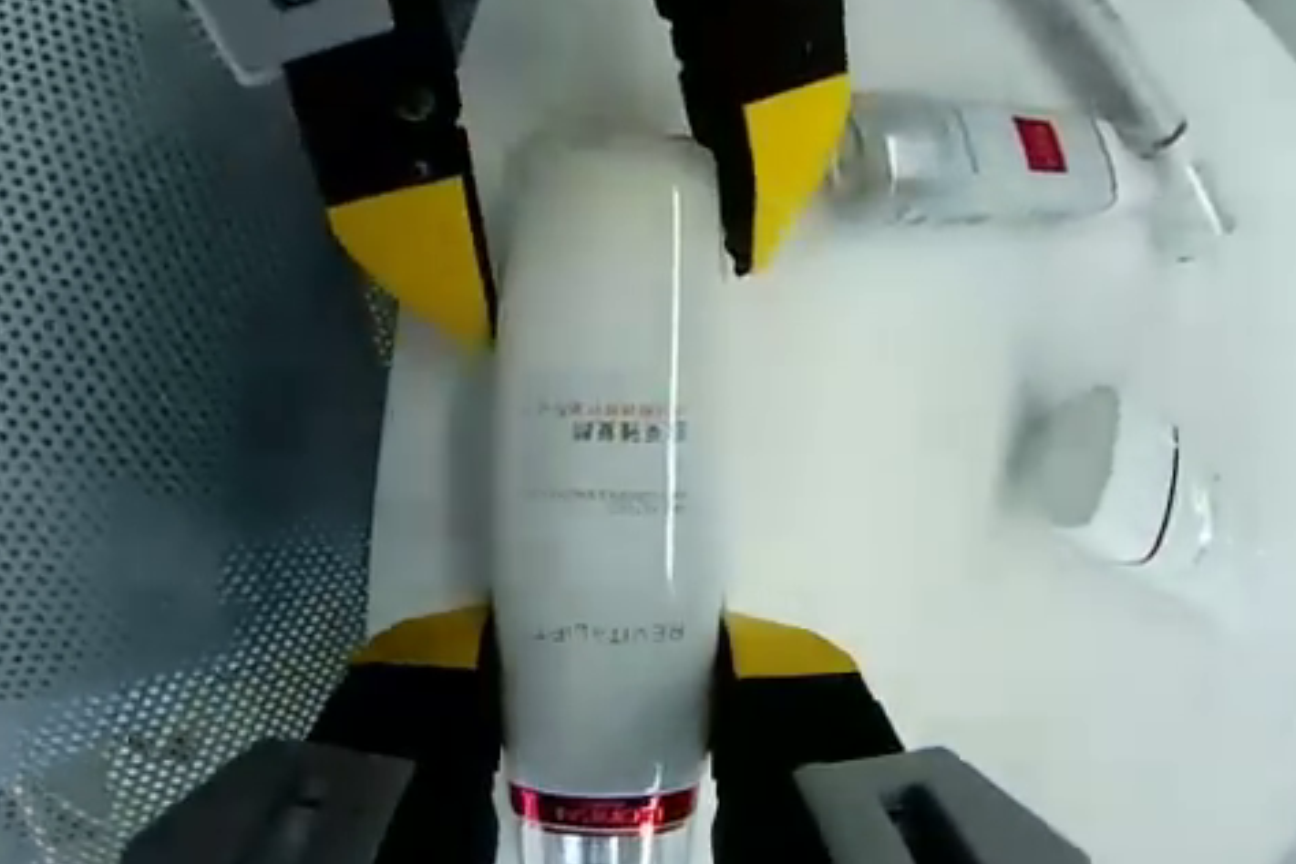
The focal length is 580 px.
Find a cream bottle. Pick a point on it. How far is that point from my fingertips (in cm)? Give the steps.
Where the fingertips would meet: at (650, 586), depth ~ 12.8 cm
Cream bottle: at (608, 570), depth ~ 8.3 cm
Ahead = object depth - fingertip depth = 8.3 - 12.8 = -4.5 cm
Right of the fingertips ~ -1.0 cm
Down from the fingertips ~ -2.2 cm
Total distance = sqrt(ahead**2 + right**2 + down**2) = sqrt((-4.5)**2 + (-1.0)**2 + (-2.2)**2) = 5.1 cm
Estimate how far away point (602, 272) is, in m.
0.090
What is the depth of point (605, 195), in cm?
9.2
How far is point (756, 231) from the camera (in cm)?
10.4
